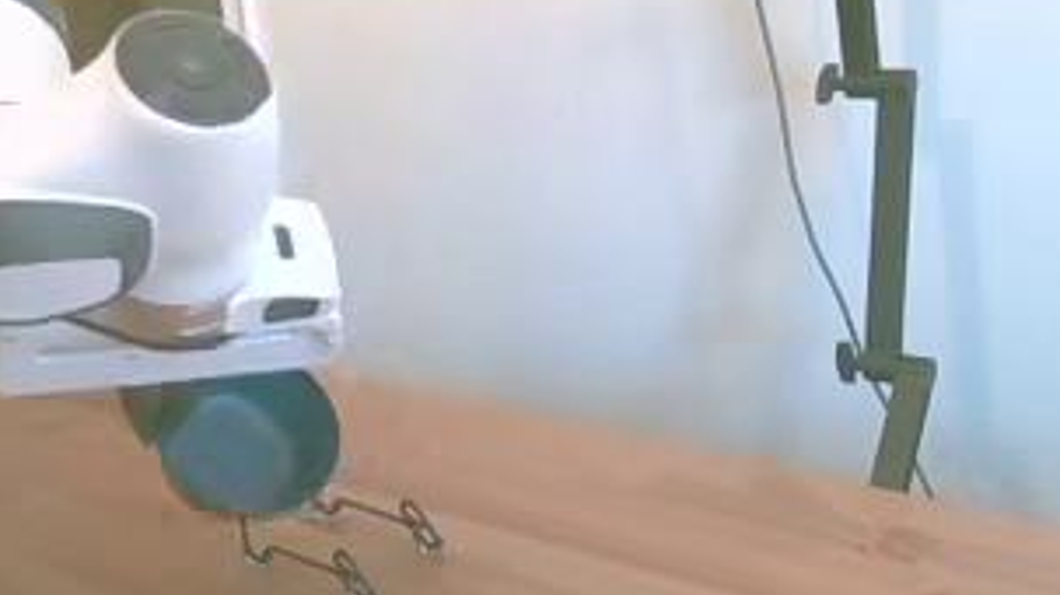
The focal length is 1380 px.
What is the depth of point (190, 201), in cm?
61.2
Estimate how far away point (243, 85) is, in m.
0.601
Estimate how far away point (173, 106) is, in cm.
58.2
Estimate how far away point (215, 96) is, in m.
0.590
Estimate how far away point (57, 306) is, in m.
0.621
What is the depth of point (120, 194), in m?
0.600
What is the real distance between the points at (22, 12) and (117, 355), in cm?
20.0
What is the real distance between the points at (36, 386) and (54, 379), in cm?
1.1
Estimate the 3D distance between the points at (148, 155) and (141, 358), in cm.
19.9
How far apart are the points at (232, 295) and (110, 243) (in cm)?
10.5
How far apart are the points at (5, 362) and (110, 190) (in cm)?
17.9
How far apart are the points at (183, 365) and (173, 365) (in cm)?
0.6
